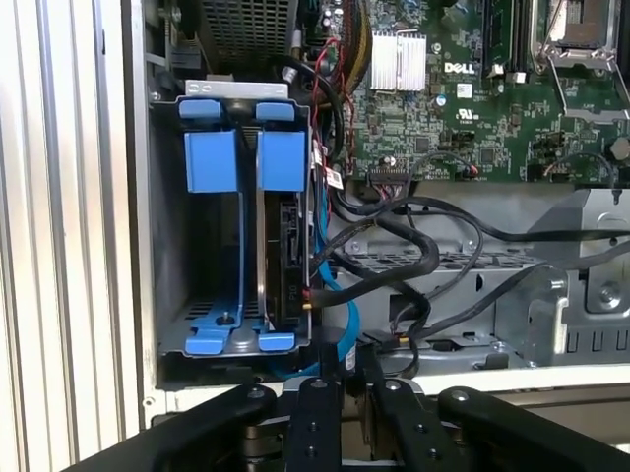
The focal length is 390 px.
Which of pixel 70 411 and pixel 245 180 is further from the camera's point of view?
pixel 70 411

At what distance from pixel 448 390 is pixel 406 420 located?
0.071 ft

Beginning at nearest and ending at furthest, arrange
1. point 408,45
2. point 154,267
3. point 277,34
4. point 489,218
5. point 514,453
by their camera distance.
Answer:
point 514,453 < point 154,267 < point 277,34 < point 408,45 < point 489,218

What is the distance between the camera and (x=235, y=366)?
18.0 cm

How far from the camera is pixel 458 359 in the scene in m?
0.22

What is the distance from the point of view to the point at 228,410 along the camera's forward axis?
94 millimetres

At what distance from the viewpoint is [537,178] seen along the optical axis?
0.34 meters

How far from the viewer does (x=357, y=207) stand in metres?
0.31

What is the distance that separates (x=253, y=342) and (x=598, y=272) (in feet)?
0.78

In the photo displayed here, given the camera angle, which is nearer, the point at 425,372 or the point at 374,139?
the point at 425,372

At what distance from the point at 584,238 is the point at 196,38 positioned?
26.9 cm

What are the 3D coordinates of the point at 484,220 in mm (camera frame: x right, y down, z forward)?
(154, -19, 350)

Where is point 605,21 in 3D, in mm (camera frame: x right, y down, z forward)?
(251, -190, 333)

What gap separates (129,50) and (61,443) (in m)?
0.32

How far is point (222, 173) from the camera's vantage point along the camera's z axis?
172 millimetres

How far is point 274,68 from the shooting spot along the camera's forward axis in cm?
25.0

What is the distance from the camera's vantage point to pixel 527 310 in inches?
8.87
